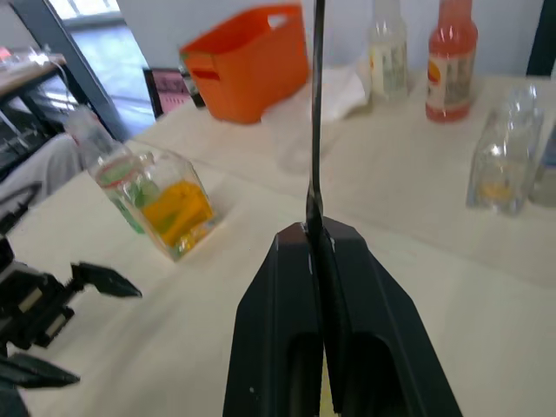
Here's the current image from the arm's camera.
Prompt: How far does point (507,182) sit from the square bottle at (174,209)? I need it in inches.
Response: ~15.0 inches

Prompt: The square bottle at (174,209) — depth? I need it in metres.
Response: The camera is 0.434 metres from the square bottle at (174,209).

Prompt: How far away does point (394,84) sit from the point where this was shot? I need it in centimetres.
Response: I'd say 56.0 centimetres.

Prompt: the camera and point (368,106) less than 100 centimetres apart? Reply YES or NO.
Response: YES

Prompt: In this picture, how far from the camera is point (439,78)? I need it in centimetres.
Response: Around 47.9 centimetres.

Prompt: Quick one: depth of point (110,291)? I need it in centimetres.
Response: Around 32.2 centimetres.

